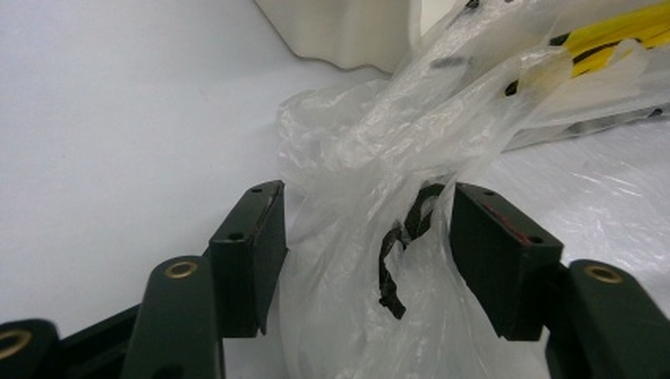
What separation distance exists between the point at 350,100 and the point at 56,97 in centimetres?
11.2

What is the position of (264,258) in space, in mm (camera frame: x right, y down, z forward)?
(-15, 14, 72)

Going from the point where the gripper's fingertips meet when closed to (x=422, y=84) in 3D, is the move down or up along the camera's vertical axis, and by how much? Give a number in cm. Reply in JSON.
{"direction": "up", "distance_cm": 3.7}

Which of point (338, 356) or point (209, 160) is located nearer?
point (338, 356)

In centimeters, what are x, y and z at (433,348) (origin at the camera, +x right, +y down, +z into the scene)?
(2.4, 3.8, 8.2)

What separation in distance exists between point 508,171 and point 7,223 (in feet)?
0.561

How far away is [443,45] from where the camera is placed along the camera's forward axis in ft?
0.366

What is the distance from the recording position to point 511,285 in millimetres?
66

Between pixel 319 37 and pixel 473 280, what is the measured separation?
11.1 centimetres

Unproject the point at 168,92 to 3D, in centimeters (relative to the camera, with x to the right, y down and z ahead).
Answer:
(-6.7, -3.9, 13.7)

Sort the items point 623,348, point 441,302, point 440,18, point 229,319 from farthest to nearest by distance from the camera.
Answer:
point 440,18, point 441,302, point 229,319, point 623,348

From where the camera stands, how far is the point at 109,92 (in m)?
0.133

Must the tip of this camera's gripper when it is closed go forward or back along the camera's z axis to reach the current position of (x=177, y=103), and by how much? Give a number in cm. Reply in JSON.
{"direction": "forward", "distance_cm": 2.1}

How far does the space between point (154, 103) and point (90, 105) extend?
2.3 centimetres

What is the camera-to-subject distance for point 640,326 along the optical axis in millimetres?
48

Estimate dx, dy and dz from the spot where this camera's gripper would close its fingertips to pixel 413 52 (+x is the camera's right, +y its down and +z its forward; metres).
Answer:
(0.018, -0.056, 0.007)

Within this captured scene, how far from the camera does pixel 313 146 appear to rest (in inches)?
4.00

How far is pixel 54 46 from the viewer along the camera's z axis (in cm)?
14.3

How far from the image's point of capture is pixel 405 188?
3.70 inches

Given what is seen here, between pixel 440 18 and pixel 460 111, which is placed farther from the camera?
pixel 440 18

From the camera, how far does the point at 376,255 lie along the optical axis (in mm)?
90

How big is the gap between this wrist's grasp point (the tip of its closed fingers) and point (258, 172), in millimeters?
40

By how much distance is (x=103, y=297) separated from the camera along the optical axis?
0.095 m

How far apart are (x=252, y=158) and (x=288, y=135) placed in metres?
0.024

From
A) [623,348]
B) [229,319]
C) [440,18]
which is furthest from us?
[440,18]

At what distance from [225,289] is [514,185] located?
114 mm

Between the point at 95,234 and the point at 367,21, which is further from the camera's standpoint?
the point at 367,21
